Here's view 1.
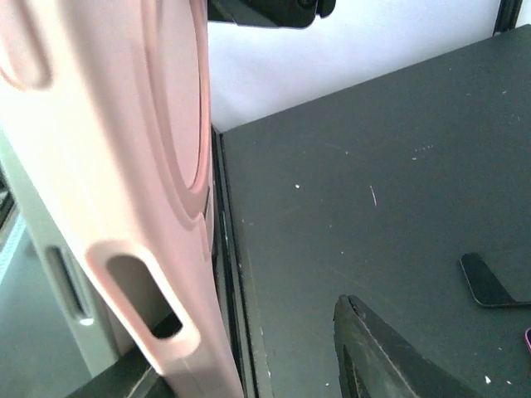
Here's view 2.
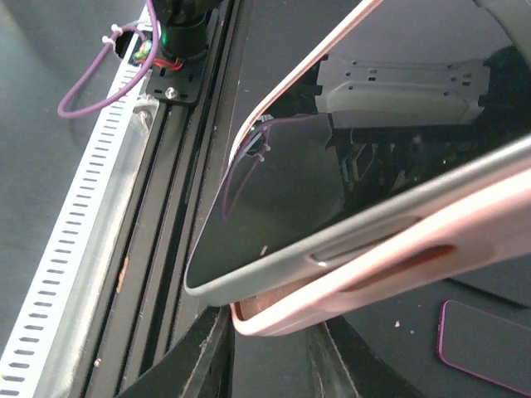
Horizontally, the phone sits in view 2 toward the right.
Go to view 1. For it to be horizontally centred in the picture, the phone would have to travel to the left.
